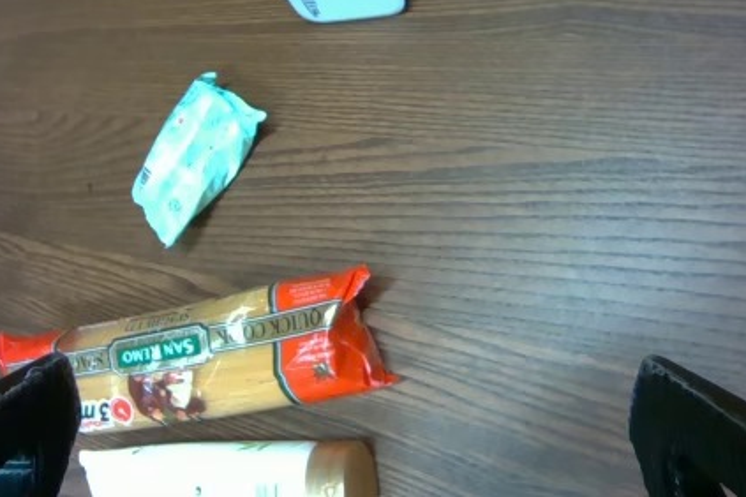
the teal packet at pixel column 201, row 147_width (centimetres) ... 7.0
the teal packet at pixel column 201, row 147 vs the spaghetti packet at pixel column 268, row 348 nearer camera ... spaghetti packet
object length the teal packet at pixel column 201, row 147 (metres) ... 0.119
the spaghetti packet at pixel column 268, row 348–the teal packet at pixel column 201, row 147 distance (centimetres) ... 16.6
